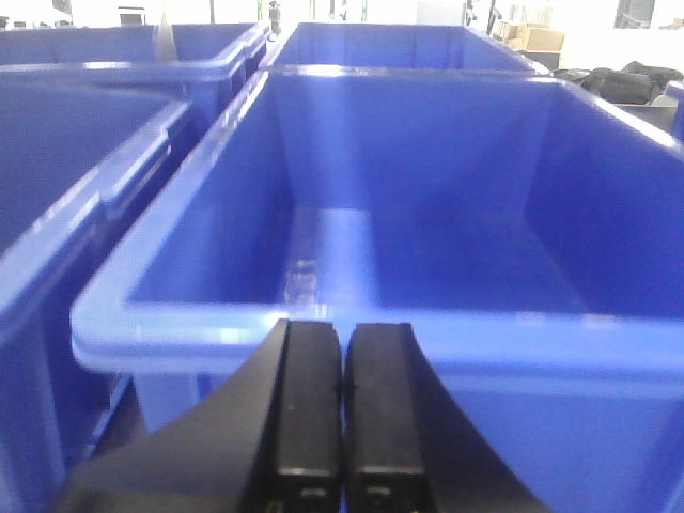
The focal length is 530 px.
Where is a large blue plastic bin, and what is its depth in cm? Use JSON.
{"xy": [367, 45], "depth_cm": 103.2}
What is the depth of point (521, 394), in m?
0.199
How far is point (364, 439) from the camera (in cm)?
7.8
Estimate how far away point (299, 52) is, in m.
0.987
